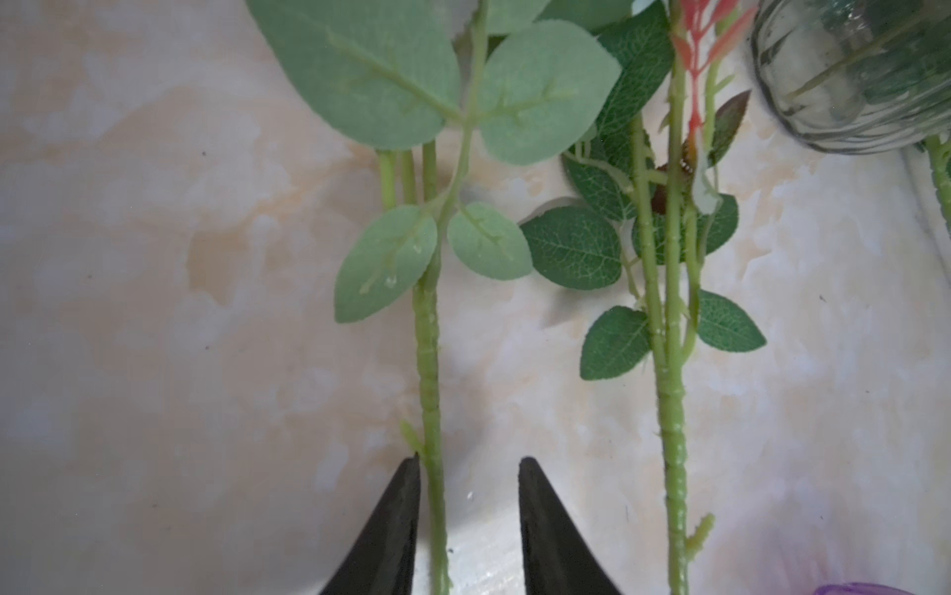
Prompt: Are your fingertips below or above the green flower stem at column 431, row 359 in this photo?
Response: Below

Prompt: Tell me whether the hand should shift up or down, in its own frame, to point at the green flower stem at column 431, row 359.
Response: Up

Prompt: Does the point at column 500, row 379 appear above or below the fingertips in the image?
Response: Above

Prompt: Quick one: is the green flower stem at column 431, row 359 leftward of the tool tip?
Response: Yes

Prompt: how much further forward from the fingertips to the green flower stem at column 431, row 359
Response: 2.2 cm

